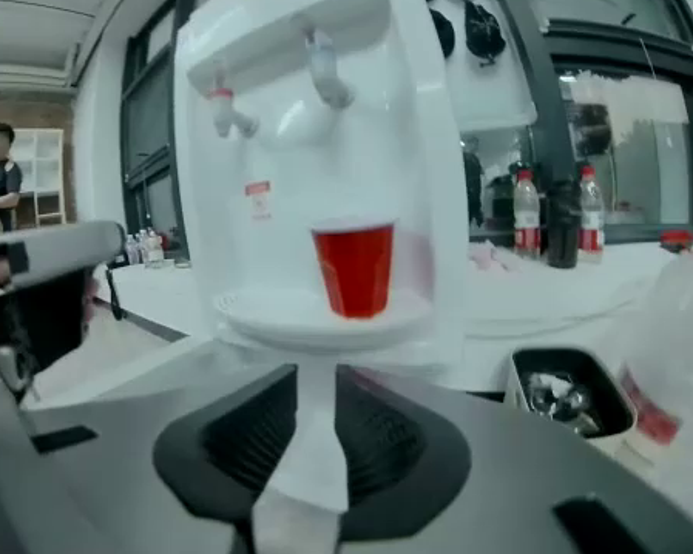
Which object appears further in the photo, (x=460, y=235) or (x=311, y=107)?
(x=311, y=107)

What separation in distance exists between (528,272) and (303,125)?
1.759ft

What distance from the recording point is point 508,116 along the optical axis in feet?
1.897

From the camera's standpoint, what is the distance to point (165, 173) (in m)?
1.229

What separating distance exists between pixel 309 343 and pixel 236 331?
0.332ft

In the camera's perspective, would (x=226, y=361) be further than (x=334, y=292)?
Yes

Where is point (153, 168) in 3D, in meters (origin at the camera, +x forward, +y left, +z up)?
(1.152, 1.281, 0.704)

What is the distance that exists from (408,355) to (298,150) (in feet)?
0.720

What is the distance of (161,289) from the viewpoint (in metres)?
0.919

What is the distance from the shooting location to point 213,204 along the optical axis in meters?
0.239

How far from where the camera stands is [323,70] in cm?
13.7

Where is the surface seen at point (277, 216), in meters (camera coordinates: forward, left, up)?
(0.232, 0.073, 0.063)

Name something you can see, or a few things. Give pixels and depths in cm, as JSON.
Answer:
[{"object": "cup", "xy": [355, 269], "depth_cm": 16.1}, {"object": "tray", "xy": [269, 321], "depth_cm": 19.7}]

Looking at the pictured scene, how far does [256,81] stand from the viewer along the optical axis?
19.3 centimetres

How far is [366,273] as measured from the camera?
164mm

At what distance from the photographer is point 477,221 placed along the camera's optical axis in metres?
0.819

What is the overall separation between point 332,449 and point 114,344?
146.6cm

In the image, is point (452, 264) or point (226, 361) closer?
point (452, 264)
